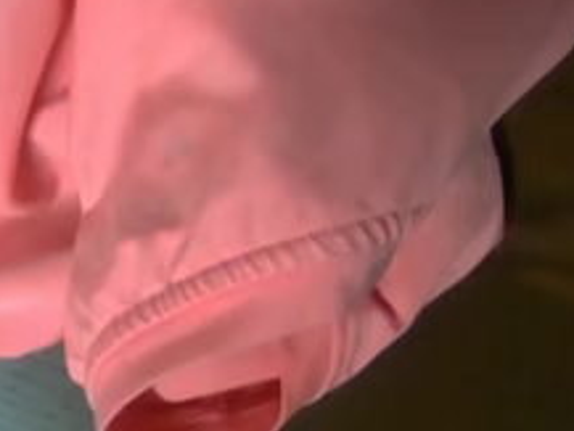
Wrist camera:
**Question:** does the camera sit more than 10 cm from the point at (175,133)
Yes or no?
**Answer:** Yes

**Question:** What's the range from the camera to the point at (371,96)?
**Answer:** 19.6 cm

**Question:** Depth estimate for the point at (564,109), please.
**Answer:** 27.5 cm

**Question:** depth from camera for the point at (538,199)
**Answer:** 27.9 cm

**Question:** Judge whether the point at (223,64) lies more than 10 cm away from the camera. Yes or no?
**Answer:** Yes

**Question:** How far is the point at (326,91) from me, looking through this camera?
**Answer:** 19.2 cm

